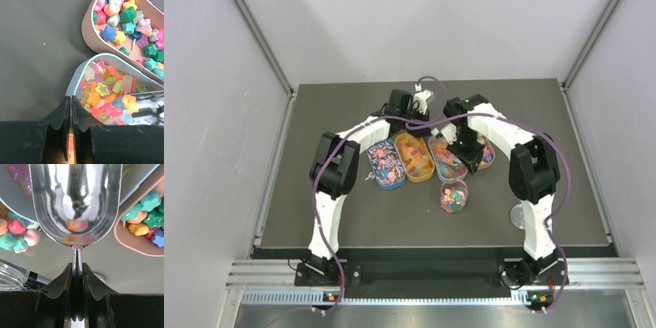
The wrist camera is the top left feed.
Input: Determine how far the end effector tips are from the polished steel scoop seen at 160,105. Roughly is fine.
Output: 140 mm
